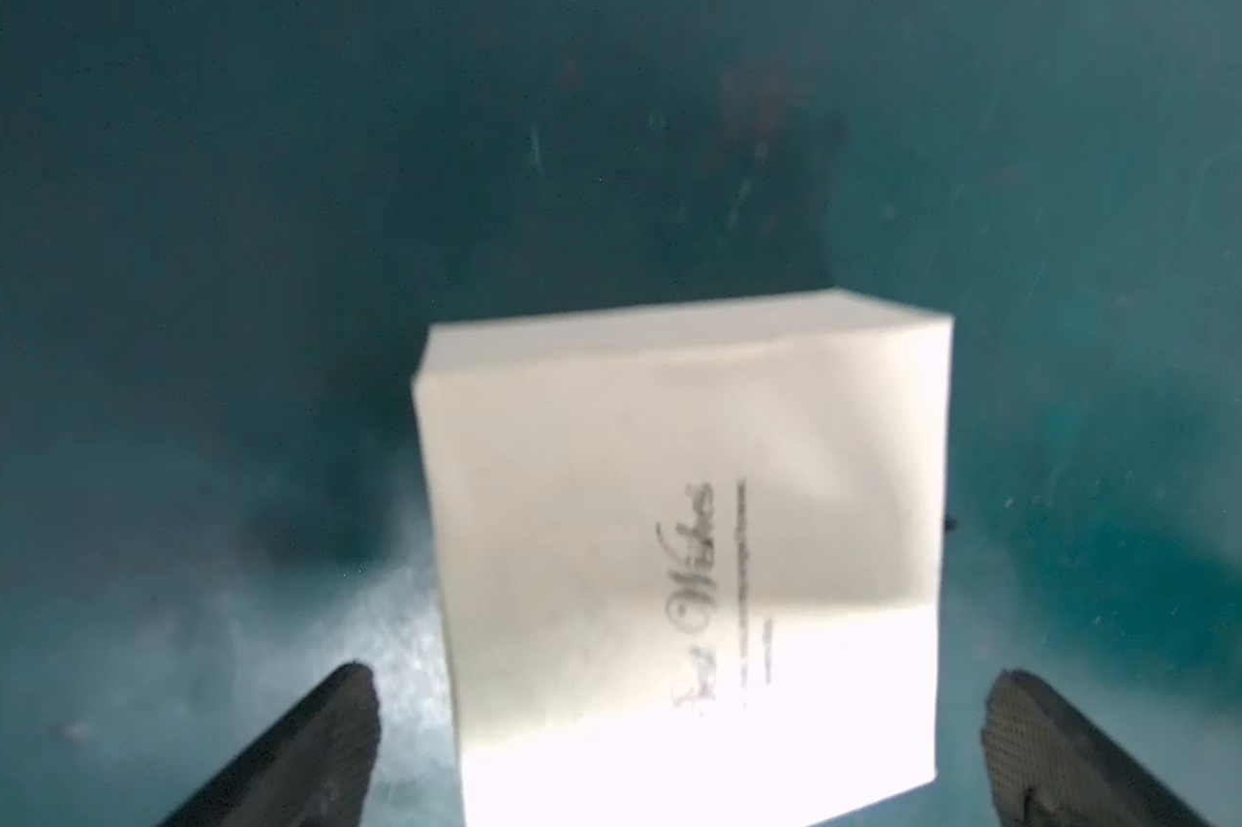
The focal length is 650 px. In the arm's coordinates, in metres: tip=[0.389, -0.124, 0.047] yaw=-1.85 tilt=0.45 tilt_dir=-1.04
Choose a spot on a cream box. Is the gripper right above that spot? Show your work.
Cream box: at (669, 487)
Going straight down, the gripper lands at: (682, 711)
Gap right in the image ≈ -0.004 m
Gap up in the image ≈ 0.035 m
Image right, in the arm's axes = (cos(yaw), sin(yaw)) = (cos(-1.85), sin(-1.85)) = (-0.276, -0.961)
Image up, in the arm's axes = (-sin(yaw), cos(yaw)) = (0.961, -0.276)
Move = gap right × image right + gap up × image up = -0.004 × (-0.276, -0.961) + 0.035 × (0.961, -0.276) = (0.035, -0.006) m
Target = tip + move = (0.389, -0.124) + (0.035, -0.006) = (0.424, -0.130) m
Length of the move = √(0.035² + (-0.006)²) = 0.036 m
Lined up (within 0.02 m)? 0.036 ≥ 0.02, so no
